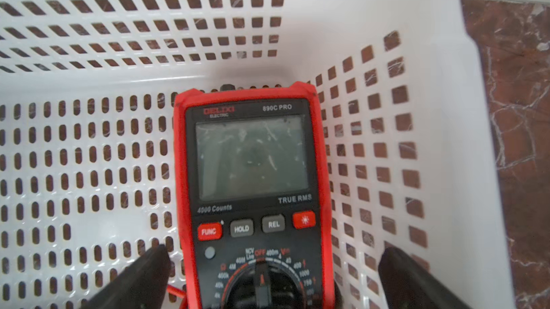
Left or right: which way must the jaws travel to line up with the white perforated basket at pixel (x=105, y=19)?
Left.
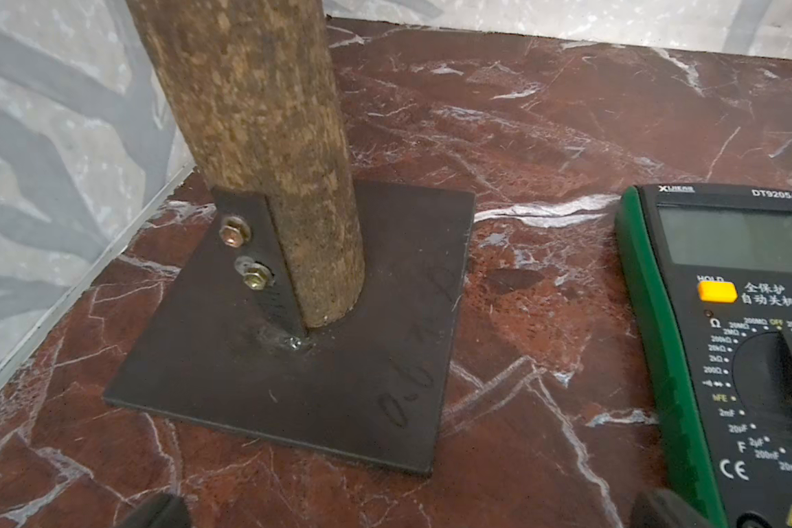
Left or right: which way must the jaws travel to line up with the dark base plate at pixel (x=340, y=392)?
Left.
